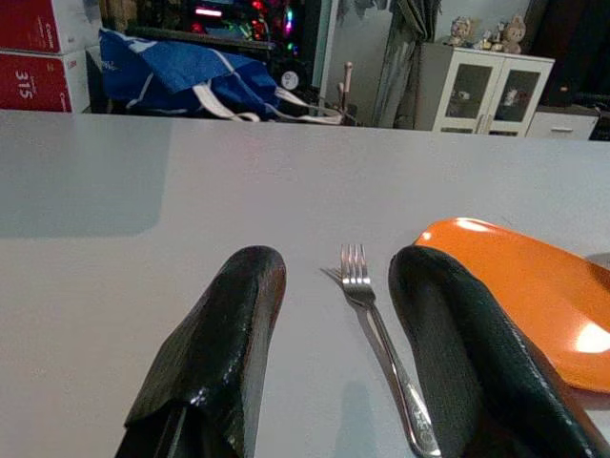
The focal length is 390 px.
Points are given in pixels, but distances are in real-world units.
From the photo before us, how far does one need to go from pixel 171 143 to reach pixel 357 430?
0.51 metres

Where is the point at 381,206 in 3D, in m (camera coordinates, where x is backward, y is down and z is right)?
(-0.477, -0.025, 0.092)

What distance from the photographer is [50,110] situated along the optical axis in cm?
65.4

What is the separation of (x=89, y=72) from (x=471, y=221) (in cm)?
75.1

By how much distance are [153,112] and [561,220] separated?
0.73 metres

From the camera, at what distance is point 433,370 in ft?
0.26

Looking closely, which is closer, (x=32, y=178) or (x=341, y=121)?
(x=32, y=178)

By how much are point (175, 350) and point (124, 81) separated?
819 millimetres

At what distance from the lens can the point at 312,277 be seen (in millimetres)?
331

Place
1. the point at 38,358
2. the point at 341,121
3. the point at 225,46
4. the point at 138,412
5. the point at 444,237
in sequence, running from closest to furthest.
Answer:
1. the point at 138,412
2. the point at 38,358
3. the point at 444,237
4. the point at 341,121
5. the point at 225,46

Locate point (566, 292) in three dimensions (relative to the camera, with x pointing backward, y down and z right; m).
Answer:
(-0.354, 0.061, 0.240)

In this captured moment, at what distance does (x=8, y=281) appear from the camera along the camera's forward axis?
285 millimetres

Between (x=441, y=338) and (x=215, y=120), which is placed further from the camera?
(x=215, y=120)

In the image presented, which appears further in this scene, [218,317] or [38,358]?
[38,358]

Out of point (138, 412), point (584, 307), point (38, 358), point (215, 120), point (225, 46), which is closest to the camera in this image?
point (138, 412)

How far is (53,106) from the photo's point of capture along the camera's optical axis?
65.2 cm

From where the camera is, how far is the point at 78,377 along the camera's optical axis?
22.1 cm

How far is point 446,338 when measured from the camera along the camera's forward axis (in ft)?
0.24

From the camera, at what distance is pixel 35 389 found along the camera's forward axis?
0.21m

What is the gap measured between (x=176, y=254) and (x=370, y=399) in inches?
7.97

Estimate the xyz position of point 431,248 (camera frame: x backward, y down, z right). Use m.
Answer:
(-0.097, 0.006, 0.031)

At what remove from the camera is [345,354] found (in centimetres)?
26.1

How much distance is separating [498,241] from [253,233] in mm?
262
